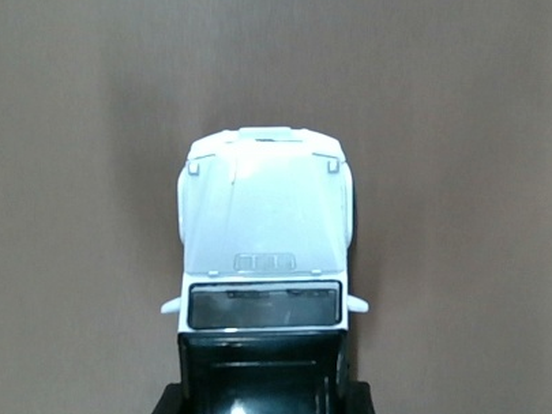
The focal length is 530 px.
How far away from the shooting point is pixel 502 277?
7.02 inches

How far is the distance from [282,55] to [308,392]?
0.337 feet

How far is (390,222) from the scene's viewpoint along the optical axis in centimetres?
17.6

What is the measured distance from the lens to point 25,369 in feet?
0.608

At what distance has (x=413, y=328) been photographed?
0.595 feet

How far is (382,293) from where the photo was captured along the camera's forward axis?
0.180 m

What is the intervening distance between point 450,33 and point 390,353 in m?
0.110

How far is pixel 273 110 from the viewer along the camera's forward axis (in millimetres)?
172

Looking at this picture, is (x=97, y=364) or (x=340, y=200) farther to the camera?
(x=97, y=364)

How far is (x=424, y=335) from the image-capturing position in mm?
182

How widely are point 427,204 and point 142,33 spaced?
0.108m

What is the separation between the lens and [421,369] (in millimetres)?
183

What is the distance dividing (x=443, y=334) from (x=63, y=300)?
0.131 meters

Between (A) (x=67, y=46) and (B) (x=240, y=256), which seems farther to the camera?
(A) (x=67, y=46)

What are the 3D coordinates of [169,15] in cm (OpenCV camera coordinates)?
(-3.3, -6.0, 16.9)

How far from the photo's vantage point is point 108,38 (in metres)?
0.170

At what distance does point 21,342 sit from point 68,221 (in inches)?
1.82

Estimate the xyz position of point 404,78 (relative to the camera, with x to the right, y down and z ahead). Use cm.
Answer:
(4.2, -4.2, 17.0)

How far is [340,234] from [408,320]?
0.051 meters

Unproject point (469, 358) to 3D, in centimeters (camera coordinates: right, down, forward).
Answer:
(6.8, 5.4, 18.2)
